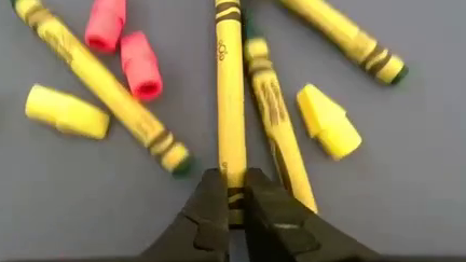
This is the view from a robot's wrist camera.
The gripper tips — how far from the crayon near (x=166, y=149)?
roughly 26 millimeters

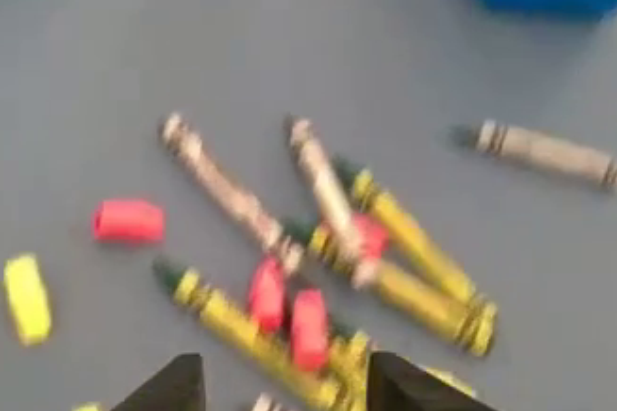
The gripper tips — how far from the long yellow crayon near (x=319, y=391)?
roughly 100 millimeters

